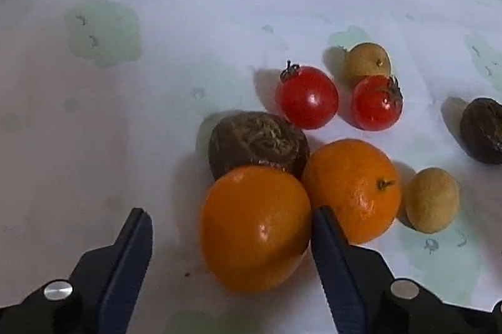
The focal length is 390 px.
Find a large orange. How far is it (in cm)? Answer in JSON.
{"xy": [257, 211], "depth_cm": 10.7}
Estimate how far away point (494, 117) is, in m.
0.171
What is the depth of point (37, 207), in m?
0.135
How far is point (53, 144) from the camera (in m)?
0.156
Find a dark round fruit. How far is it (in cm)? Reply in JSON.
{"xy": [489, 129], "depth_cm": 16.9}
